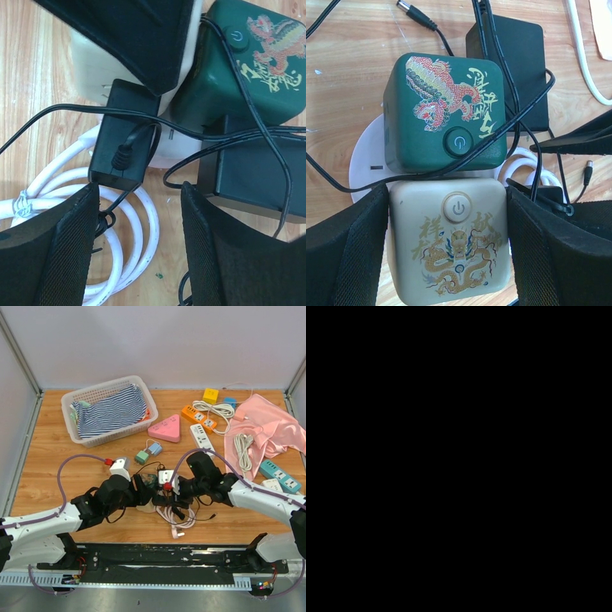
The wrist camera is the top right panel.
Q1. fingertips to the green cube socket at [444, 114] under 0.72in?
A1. No.

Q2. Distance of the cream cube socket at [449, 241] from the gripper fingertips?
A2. 1.3in.

